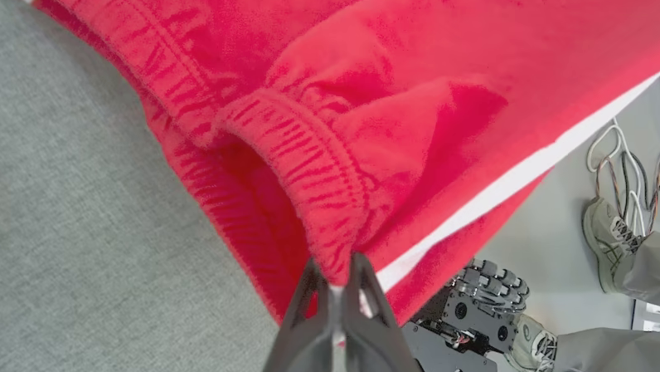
- In terms of distance to the camera, which is greater: the surface at (219, 295) or the surface at (10, 127)?
- The more distant is the surface at (219, 295).
- At what distance from the camera does the surface at (109, 331) appear?
- Around 16 centimetres.
- How far apart are the surface at (39, 201) and the surface at (10, 127) in real space, point to point?
- About 3 centimetres apart.
- Determine whether the surface at (33, 204) is located at a distance greater than 40 centimetres from the camera. Yes or no?
- no
- From the camera, how far is the surface at (102, 200)?
- The camera is 17 centimetres from the surface at (102, 200).
- Along the viewing direction, how far away is the surface at (152, 34)?
- Its depth is about 15 centimetres.
